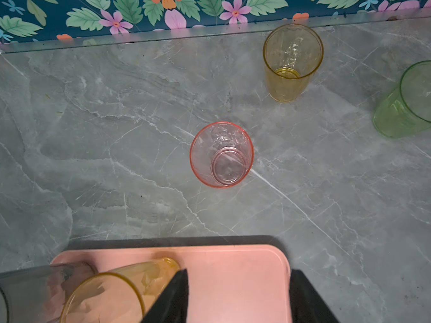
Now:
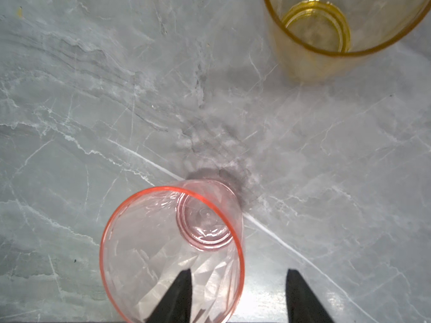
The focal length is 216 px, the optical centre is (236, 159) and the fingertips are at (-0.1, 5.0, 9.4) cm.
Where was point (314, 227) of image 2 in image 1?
[287, 176]
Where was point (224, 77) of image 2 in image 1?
[242, 98]
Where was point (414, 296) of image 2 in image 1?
[344, 216]
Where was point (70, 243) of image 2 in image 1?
[140, 185]
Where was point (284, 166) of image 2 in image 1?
[271, 143]
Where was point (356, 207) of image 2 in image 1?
[310, 165]
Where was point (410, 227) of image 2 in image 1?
[338, 176]
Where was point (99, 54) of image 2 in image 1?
[176, 84]
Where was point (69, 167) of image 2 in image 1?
[148, 140]
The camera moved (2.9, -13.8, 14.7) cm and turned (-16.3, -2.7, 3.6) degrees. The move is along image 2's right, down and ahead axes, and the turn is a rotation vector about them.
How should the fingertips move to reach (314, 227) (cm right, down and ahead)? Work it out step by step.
Same point in image 1: (287, 176)
Lens distortion: small
Without the rotation = (287, 176) rotated by (16.3, 2.7, -3.6) degrees = (298, 110)
Shift in y = 110 - 227 = -117 px
Pixels from centre = 110 - 159 = -49 px
Depth = (focal length * move down - pixels from centre * move ahead) / shift = (216 * (-13.8) - (-49) * 14.7) / (-117) = (-2980.8 - (-720.3)) / (-117) = -2260.5 / (-117) = 19.3 cm
Right of the camera ~ 6.9 cm
Down from the camera ~ 5.7 cm
Offset = (right, down, depth) - fingertips = (6.9, 5.7, 19.3) - (-0.1, 5.0, 9.4) = (7.0, 0.7, 9.9) cm
Between the fingers? no
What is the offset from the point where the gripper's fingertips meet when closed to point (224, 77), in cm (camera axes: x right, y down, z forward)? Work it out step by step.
Same point in image 1: (242, 98)
Lens distortion: small, but non-square pixels can throw off triangulation
Depth by eye ~ 19.8 cm
Right of the camera ~ -1.1 cm
Down from the camera ~ -7.1 cm
Offset = (right, down, depth) - fingertips = (-1.1, -7.1, 19.8) - (-0.1, 5.0, 9.4) = (-1.0, -12.1, 10.4) cm
Between the fingers? no
